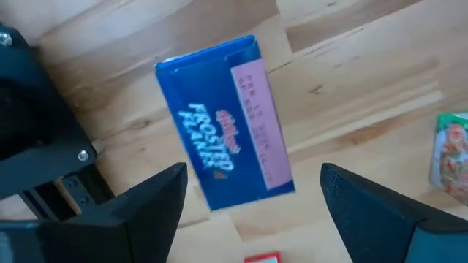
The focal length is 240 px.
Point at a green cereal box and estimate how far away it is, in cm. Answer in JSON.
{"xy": [449, 169], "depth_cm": 21.3}
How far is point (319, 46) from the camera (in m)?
0.201
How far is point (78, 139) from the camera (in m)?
0.210
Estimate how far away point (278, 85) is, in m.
0.213
